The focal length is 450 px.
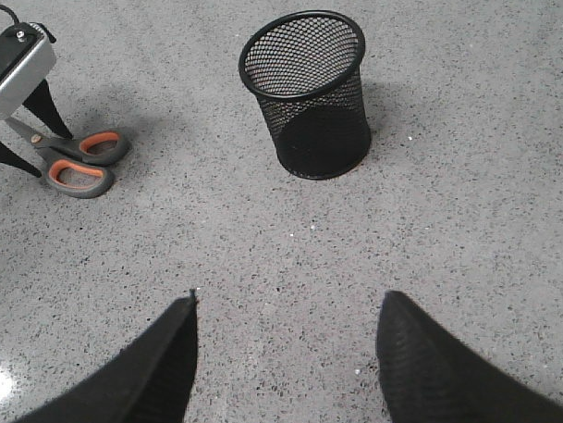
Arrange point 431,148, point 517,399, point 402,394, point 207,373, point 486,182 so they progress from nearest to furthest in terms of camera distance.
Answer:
point 517,399 → point 402,394 → point 207,373 → point 486,182 → point 431,148

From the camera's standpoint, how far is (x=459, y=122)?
36.4 centimetres

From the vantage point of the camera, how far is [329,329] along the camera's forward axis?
0.302 metres

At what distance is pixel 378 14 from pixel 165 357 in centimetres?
45.4

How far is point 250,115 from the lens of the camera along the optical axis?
16.86 inches

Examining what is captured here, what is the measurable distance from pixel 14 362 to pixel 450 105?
398 mm

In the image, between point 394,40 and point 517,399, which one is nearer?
point 517,399

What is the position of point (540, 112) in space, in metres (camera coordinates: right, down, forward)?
(0.201, -0.077, 0.350)

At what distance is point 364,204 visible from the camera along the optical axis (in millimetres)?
346

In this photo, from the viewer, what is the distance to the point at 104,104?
492 mm

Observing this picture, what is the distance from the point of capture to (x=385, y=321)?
106 millimetres

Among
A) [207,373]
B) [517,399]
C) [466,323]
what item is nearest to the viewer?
[517,399]

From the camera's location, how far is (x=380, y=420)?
267 mm

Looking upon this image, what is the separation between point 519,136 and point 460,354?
31.2cm

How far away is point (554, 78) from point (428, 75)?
98mm

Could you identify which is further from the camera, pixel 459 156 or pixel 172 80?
pixel 172 80

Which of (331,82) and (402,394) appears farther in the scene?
(331,82)

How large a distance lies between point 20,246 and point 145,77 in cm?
21.5

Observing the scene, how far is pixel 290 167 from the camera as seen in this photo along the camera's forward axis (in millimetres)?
374

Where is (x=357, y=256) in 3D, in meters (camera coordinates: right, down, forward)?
(0.055, 0.033, 0.325)

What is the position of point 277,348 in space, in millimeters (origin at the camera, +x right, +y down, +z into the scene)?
(-2, 91, 305)

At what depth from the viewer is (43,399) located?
328 mm

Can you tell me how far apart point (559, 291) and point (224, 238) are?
0.234m
